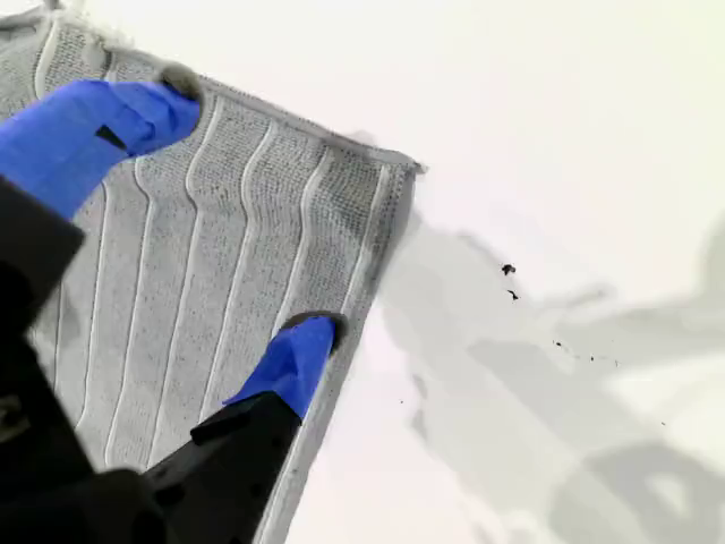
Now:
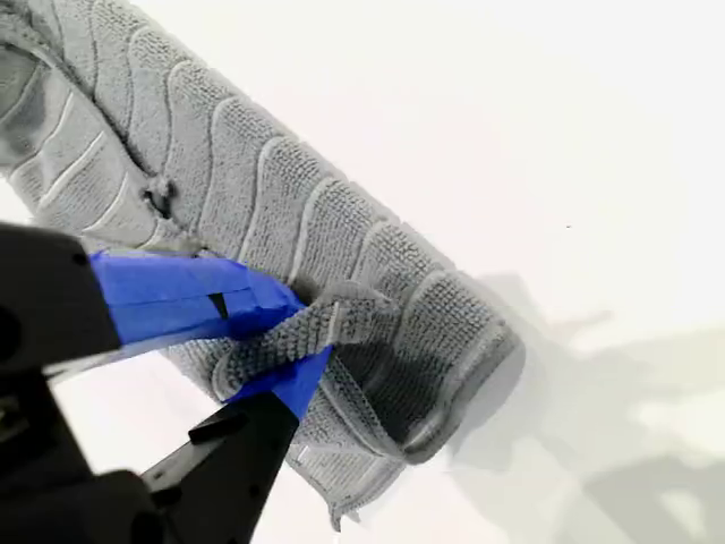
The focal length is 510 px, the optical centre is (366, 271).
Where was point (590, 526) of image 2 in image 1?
out of view
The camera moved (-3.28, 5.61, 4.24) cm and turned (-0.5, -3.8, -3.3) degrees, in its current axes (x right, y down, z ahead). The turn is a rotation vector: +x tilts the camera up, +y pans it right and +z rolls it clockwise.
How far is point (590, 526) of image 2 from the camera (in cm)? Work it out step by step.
Match in image 1: out of view, so can't triangulate
Estimated depth ≈ 15.6 cm
